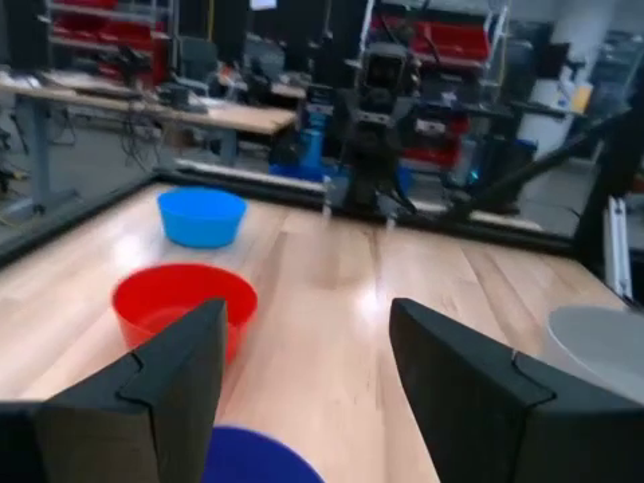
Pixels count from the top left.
Lining up with the dark blue bowl near 248,458 — what's the left/right and up/down move for the gripper?
(A) right: 2.3 centimeters and up: 14.0 centimeters
(B) left: 2.3 centimeters and up: 14.0 centimeters
(C) left: 2.3 centimeters and down: 14.0 centimeters
(D) right: 2.3 centimeters and down: 14.0 centimeters
Answer: C
If the hand keeps moving straight where it points, how far until the fingertips are level with the red bowl near 163,293?
(A) 58.3 centimeters
(B) 27.0 centimeters
Answer: B
Tell me how much farther the gripper must advance to line up with the dark blue bowl near 248,458.
(A) 18.8 centimeters
(B) 4.4 centimeters
(C) 2.1 centimeters
(D) 9.1 centimeters
Answer: D
Can you confirm the red bowl near 163,293 lies to the right of the end effector?
(A) Yes
(B) No
Answer: B
